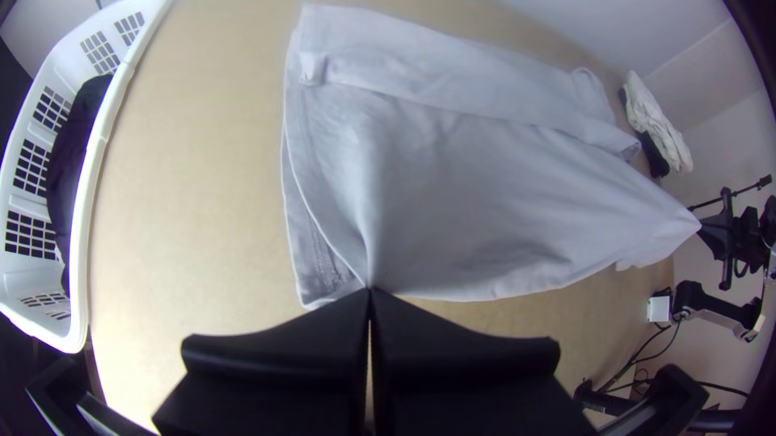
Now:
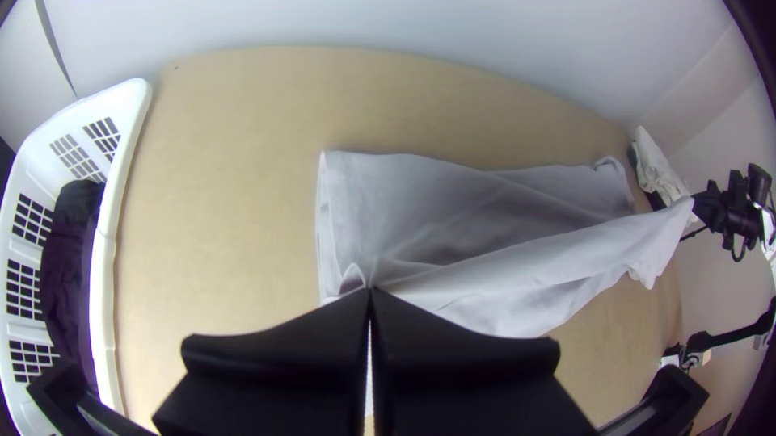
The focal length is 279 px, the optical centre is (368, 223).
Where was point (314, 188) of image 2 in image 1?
[294, 30]
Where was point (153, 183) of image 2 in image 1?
[172, 35]
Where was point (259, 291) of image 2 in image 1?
[235, 86]
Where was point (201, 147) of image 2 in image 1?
[214, 12]
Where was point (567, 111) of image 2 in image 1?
[550, 35]
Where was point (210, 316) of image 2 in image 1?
[192, 105]
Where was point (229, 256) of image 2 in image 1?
[219, 67]
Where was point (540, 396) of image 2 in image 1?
on the gripper
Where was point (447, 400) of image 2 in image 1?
on the gripper
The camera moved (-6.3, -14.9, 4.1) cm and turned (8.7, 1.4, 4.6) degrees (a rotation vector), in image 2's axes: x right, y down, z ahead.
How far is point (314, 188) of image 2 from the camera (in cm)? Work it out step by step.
Match in image 1: (294, 30)
Lens distortion: too large to triangulate
Depth ≈ 25.7 cm
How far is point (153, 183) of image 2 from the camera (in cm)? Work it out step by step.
Match in image 1: (172, 35)
Lens distortion: too large to triangulate
Depth ≈ 21.9 cm
